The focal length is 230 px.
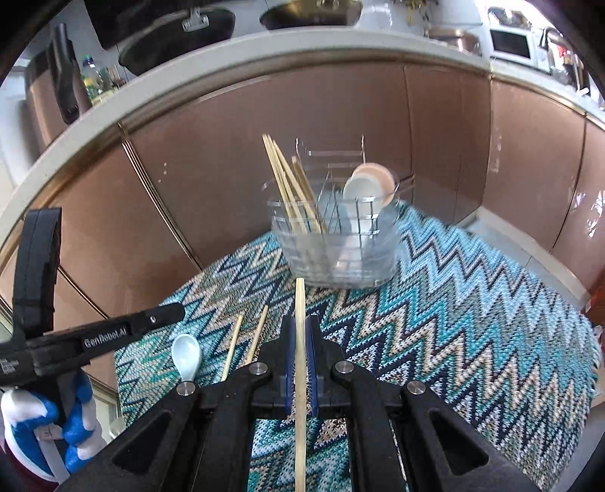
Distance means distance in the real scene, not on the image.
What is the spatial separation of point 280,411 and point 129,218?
0.383 metres

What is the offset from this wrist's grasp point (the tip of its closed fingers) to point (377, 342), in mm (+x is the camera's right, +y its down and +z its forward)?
(83, 48, 102)

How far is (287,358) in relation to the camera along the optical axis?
0.087m

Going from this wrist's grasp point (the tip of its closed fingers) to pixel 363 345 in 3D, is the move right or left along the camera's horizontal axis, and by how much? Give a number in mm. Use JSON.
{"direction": "right", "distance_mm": 68}

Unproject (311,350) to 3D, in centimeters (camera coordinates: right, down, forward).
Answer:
(0.5, 3.7, 9.4)

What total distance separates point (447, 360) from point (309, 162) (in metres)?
0.381

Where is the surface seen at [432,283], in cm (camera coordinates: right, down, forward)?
(17.1, 2.6, 26.3)

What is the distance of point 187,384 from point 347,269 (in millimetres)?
221

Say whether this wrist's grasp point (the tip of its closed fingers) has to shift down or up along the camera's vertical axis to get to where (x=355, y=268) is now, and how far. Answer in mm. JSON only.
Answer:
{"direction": "up", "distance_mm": 30}

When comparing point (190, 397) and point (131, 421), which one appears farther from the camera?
point (131, 421)

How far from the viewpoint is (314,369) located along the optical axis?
8.1 centimetres

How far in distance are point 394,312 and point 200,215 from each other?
333 millimetres

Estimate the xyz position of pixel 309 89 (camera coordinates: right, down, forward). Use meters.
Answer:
(0.018, -0.296, 0.316)

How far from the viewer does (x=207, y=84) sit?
0.809ft

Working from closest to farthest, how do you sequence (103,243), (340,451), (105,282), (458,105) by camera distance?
(340,451) → (103,243) → (105,282) → (458,105)

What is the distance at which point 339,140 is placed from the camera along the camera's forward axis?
0.401 m

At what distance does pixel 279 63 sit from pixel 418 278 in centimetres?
38.6

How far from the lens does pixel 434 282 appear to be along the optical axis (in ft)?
0.863

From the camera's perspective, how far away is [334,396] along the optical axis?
0.224ft

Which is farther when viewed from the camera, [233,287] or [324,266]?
[233,287]

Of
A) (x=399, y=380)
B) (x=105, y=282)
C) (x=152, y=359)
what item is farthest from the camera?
(x=105, y=282)

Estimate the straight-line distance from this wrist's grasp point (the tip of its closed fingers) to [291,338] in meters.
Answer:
0.027

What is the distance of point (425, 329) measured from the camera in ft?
0.733

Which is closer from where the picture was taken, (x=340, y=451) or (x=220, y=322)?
(x=340, y=451)

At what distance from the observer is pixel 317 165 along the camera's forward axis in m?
0.414

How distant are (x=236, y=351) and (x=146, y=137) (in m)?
0.329

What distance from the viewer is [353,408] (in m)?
0.060
